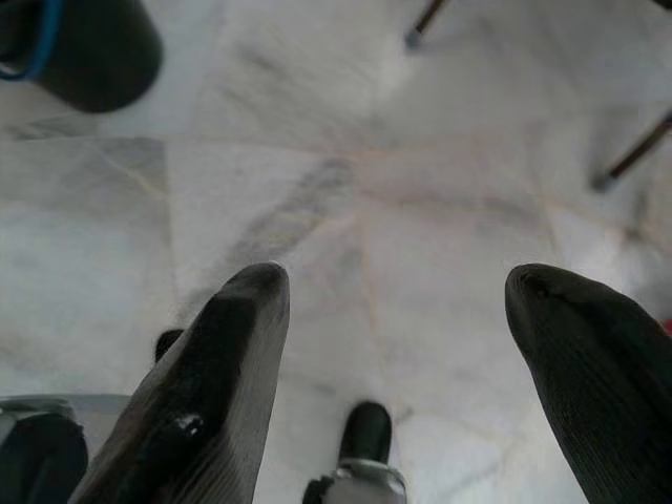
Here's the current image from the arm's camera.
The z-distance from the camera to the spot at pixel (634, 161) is 728 mm.
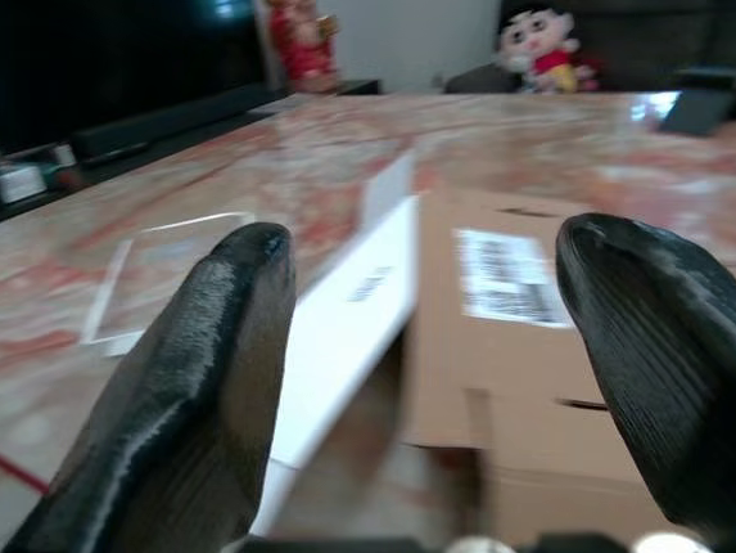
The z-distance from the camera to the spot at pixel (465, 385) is 201 mm.
